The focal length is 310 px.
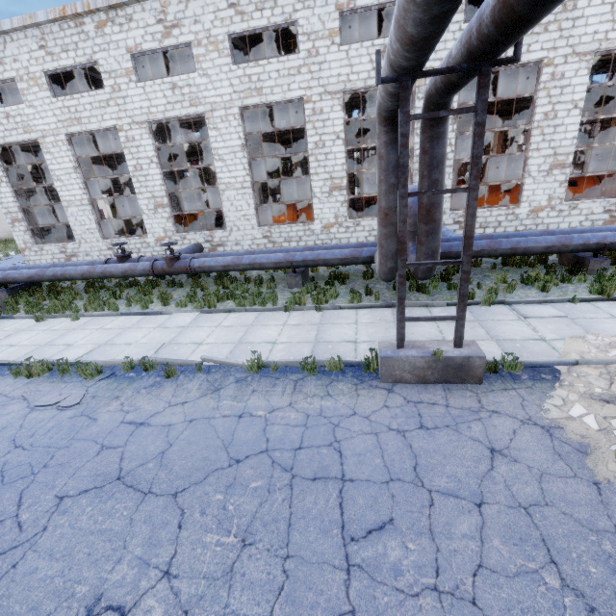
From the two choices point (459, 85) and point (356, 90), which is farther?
point (356, 90)

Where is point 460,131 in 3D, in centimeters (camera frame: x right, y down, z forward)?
(2173, -2516, 4388)

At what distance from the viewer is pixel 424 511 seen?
3.53m

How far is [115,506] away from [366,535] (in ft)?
10.4

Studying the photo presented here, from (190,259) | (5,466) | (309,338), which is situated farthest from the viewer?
(190,259)

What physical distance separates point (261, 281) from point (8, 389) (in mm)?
7803

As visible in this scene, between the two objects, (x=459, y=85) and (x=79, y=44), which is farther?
(x=79, y=44)

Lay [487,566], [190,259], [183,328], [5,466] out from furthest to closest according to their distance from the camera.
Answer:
[190,259] > [183,328] > [5,466] > [487,566]

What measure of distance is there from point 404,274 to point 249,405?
3559 mm

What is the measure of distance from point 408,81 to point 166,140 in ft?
113

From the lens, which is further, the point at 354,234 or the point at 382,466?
the point at 354,234

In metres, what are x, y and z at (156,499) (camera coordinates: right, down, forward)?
(-1.97, 2.49, 4.01)

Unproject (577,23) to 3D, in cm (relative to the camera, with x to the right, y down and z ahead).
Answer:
(945, -999, 1082)

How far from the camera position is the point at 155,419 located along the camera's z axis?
5465 mm

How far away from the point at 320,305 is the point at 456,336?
4497 mm

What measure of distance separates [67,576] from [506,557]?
4541 mm

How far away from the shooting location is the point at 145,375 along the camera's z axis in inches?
269

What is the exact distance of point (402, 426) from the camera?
4.74 metres

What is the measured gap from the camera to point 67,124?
14844 mm

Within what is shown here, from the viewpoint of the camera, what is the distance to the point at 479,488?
147 inches

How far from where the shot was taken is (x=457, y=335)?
5434 millimetres

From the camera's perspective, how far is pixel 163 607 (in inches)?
116

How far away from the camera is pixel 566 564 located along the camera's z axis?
2947 millimetres
